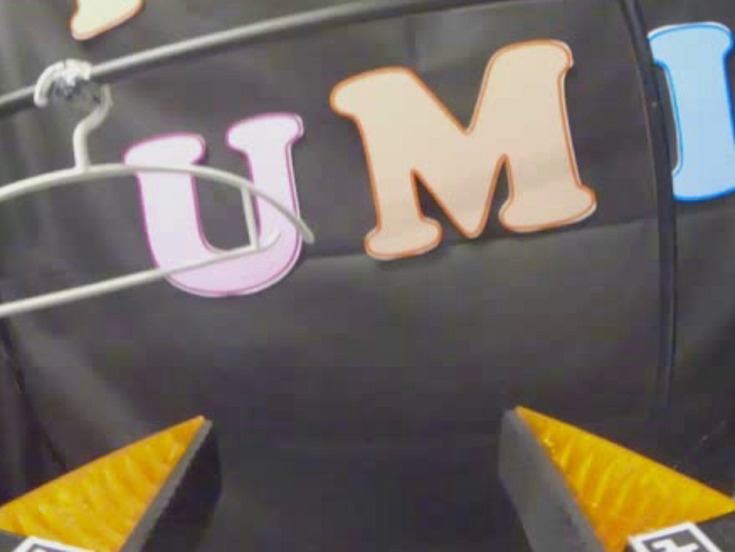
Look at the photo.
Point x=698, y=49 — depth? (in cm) About 61.3 cm.
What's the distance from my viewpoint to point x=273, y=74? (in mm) About 760 mm.
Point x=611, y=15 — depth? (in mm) About 642 mm.
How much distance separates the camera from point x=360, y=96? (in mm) About 723 mm.
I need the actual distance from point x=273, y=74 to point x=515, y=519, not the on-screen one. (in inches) About 39.6 in.
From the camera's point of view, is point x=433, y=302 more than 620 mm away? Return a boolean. True
